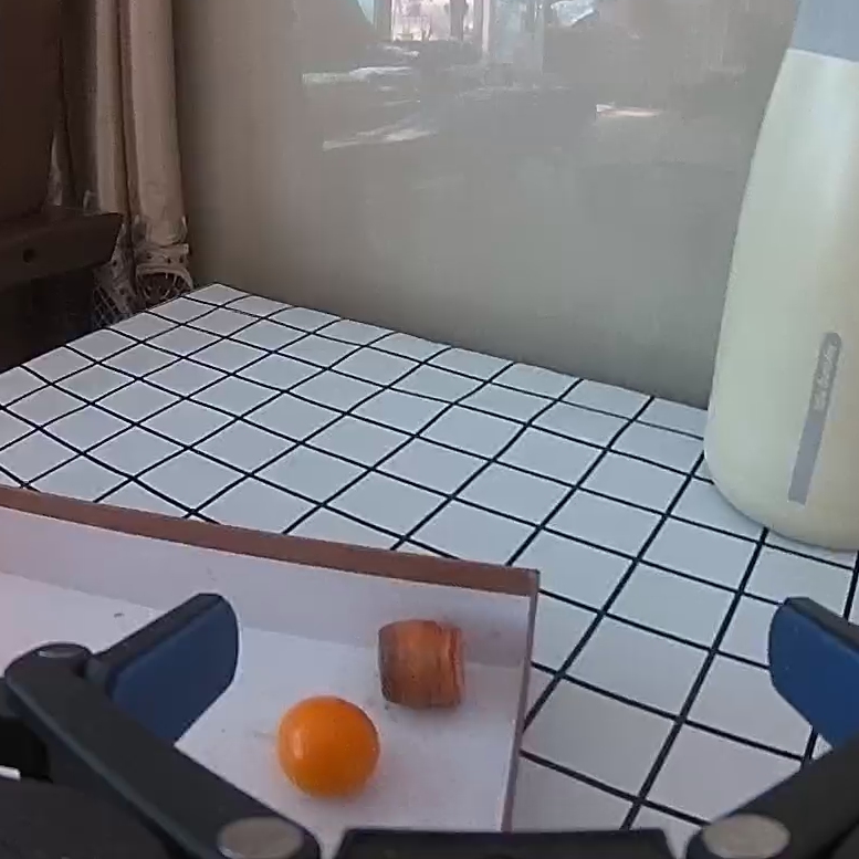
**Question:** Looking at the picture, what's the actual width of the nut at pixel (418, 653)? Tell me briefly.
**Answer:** 0.028 metres wide.

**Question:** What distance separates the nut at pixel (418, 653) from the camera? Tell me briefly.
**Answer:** About 0.260 metres.

